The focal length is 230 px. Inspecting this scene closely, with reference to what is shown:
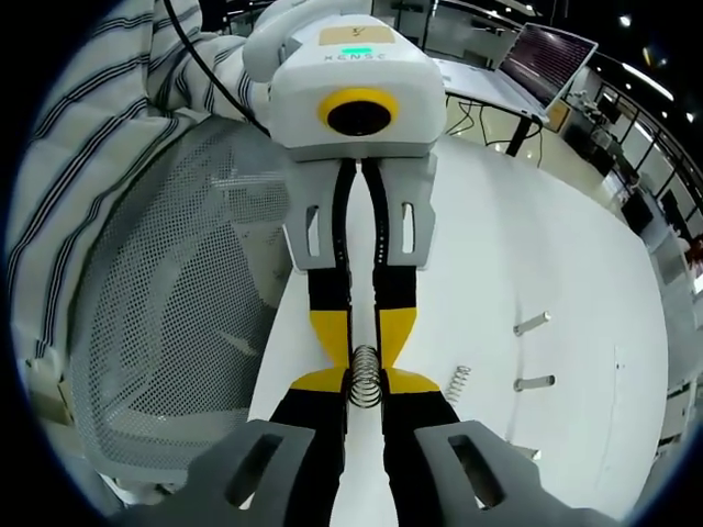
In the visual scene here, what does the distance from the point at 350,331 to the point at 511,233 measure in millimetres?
318

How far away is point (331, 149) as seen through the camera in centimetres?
9.7

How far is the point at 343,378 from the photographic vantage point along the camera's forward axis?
9.9cm

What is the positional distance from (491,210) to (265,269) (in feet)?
1.16

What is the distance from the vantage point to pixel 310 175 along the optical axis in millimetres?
113

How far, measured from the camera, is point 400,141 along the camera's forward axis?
89 mm

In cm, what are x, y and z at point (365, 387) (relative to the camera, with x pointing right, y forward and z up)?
(0.2, 11.0, -6.2)

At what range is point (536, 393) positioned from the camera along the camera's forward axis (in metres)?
0.20

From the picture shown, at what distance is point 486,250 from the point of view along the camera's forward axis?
29.0cm

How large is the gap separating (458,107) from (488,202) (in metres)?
0.67

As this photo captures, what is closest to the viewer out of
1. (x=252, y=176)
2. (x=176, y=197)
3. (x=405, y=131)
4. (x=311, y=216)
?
(x=405, y=131)

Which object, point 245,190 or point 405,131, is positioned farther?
point 245,190

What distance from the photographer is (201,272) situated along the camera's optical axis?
0.19 metres

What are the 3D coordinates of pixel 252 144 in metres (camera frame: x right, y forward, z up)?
(-0.132, 0.231, 0.150)

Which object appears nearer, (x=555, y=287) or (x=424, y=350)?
(x=424, y=350)

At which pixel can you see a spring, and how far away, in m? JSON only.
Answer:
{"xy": [365, 369], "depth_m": 0.120}

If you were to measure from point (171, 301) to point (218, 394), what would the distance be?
11.1 cm

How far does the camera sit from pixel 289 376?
8.12 inches
